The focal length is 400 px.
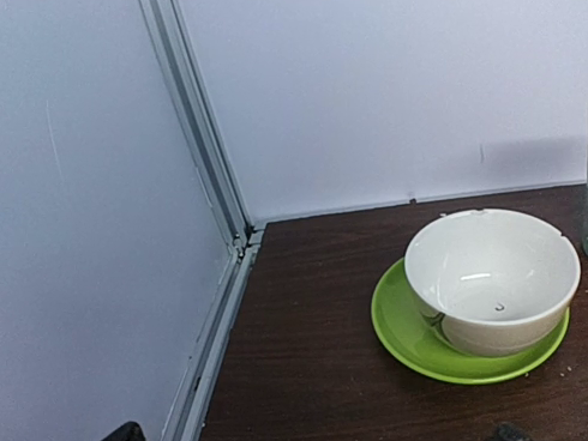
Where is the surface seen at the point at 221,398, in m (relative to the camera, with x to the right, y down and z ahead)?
(-0.056, 0.133, 0.279)

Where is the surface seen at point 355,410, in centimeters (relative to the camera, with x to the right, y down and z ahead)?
(4.0, 12.5, 24.4)

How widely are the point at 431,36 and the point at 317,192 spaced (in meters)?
0.231

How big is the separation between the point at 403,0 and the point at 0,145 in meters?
0.383

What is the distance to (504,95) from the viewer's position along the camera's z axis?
399 mm

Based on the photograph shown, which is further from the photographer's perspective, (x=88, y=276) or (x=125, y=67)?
(x=125, y=67)

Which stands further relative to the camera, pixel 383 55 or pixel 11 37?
pixel 383 55

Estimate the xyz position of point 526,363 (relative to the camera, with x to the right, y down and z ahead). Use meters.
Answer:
(0.147, 0.089, 0.215)

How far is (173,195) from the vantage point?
0.404 metres

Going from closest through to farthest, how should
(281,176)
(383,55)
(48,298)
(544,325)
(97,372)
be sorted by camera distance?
(544,325), (48,298), (97,372), (383,55), (281,176)

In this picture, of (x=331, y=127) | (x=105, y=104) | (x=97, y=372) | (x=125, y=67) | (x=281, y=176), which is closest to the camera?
(x=97, y=372)

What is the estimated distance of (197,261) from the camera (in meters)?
0.431

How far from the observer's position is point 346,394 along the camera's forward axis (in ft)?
0.843

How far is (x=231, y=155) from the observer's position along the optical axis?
0.490m

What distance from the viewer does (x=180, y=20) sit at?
405 millimetres

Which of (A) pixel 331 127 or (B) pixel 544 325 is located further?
(A) pixel 331 127

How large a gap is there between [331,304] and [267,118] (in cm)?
23.5

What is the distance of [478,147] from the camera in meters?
0.436

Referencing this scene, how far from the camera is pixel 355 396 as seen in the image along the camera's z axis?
0.833 ft

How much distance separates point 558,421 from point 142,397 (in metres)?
0.303

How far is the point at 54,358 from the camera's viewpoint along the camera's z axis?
0.214 m

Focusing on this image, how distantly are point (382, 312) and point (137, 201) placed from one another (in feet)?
0.744

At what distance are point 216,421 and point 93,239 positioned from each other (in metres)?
0.161
